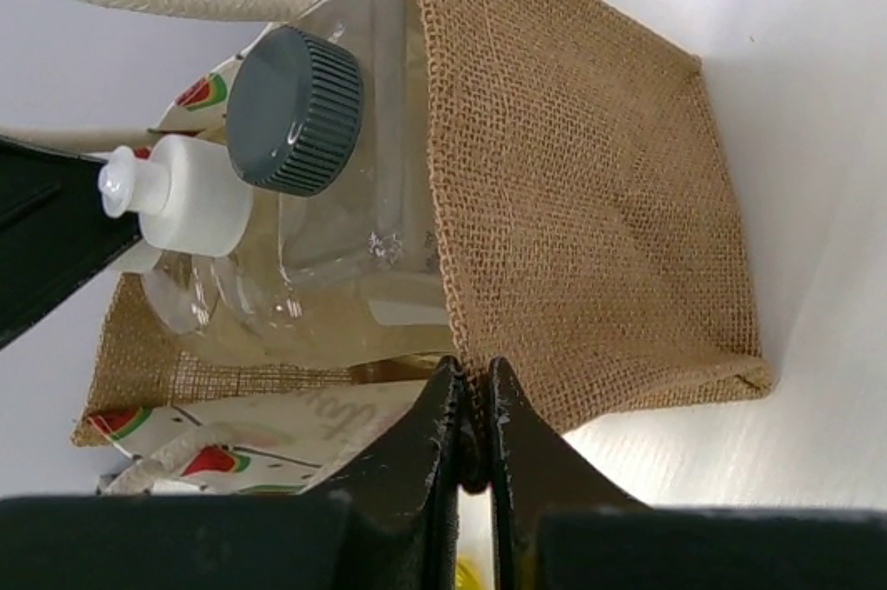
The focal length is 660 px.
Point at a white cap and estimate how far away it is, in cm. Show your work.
Position in the image: (190, 204)
Endpoints: (165, 249), (184, 136)
Apparent span = √((184 − 165)² + (249 − 136)²) = 115 px
True span ≈ 3.0 cm
Depth = focal length × true span / apparent span = 660 × 3.0 / 115 = 17.2 cm
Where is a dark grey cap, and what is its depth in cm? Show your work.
Position in the image: (295, 109)
Endpoints: (275, 190), (313, 37)
Apparent span = √((313 − 275)² + (190 − 37)²) = 158 px
True span ≈ 3.3 cm
Depth = focal length × true span / apparent span = 660 × 3.3 / 158 = 13.8 cm
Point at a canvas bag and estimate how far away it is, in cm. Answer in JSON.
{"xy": [591, 249], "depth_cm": 17.6}
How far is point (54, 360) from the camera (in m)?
0.56
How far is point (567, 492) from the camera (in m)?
0.08
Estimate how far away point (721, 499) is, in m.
0.24
